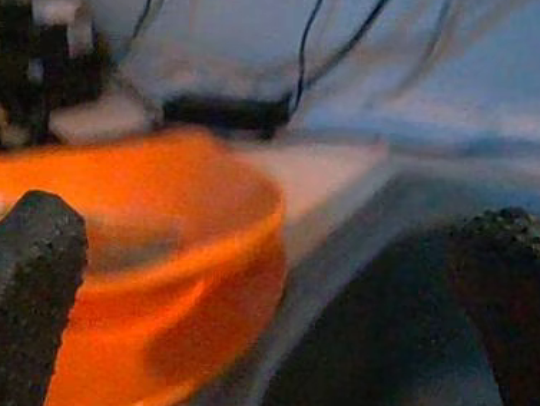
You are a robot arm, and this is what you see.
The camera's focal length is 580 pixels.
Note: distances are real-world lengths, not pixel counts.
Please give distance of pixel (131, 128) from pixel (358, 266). 33.9 cm
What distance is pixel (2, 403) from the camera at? 6.9 cm
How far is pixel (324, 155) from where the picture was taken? 54.4 cm
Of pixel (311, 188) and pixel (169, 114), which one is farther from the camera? Pixel (169, 114)
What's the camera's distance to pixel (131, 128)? 61.4 cm
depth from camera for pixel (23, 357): 7.4 cm
